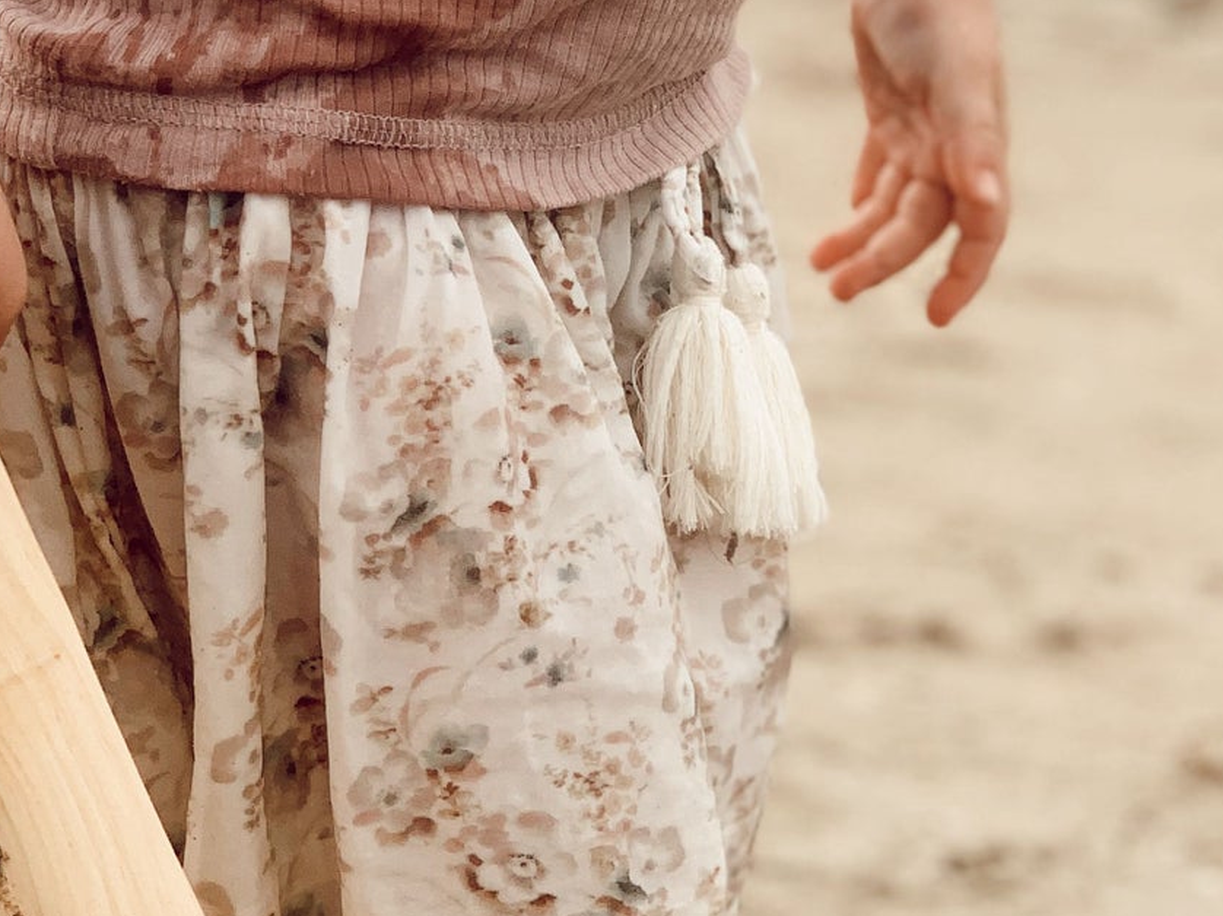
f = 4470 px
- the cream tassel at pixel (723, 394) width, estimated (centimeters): 3.5
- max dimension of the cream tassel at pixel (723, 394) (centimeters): 8.2
